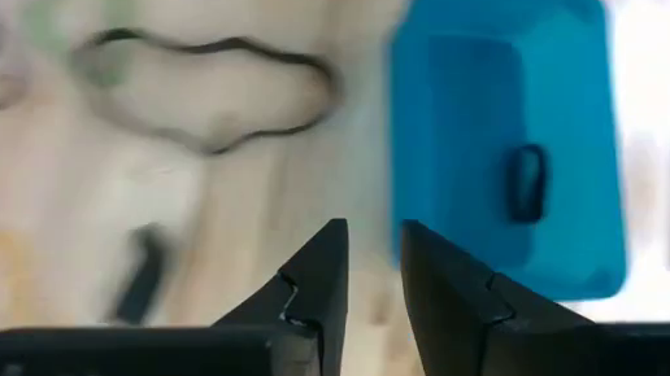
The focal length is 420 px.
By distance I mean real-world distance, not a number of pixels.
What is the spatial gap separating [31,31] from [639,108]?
1.421ft

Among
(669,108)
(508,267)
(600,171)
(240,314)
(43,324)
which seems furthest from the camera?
(669,108)

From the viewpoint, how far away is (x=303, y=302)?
65 mm

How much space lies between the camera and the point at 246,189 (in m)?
0.260

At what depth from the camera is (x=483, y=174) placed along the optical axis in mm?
296

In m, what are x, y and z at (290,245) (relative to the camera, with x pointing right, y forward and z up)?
(-0.028, 0.264, -0.036)

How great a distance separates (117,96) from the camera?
0.246m

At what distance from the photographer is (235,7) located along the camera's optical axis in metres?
0.264

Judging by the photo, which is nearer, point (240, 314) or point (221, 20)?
point (240, 314)

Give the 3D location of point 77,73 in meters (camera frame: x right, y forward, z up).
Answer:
(-0.148, 0.241, 0.066)

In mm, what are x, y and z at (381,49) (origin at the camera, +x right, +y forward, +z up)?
(32, 286, 95)

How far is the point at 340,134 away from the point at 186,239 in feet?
0.376

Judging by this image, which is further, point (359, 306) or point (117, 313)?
point (359, 306)

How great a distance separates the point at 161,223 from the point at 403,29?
0.624 feet

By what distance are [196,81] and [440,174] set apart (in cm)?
17.0

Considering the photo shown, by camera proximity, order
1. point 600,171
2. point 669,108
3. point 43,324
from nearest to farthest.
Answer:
point 43,324 < point 600,171 < point 669,108

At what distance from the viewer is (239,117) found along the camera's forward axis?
0.858 ft

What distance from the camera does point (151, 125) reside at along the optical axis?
24.9 cm

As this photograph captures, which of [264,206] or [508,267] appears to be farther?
[508,267]

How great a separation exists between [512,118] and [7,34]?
1.059ft

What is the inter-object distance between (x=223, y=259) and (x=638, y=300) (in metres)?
0.310

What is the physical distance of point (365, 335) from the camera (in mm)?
272

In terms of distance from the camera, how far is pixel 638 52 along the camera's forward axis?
1.110 ft
